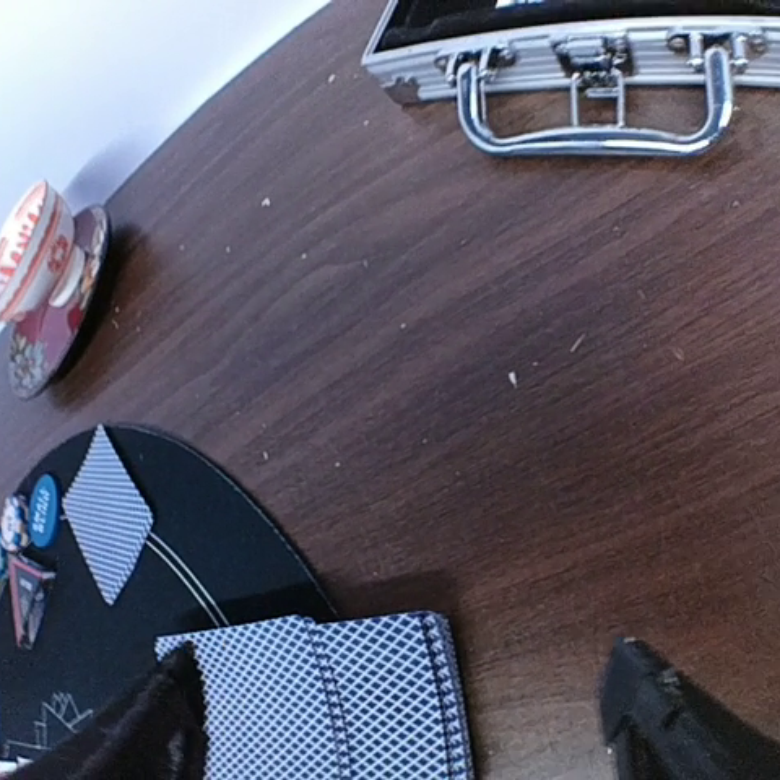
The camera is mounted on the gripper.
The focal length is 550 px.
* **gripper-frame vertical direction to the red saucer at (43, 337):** down
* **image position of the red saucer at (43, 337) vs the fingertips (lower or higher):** higher
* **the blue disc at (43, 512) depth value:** 31 centimeters
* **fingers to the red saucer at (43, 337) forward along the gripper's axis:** 30 centimeters
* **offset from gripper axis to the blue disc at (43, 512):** left by 24 centimeters, down by 11 centimeters
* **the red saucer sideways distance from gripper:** left by 29 centimeters
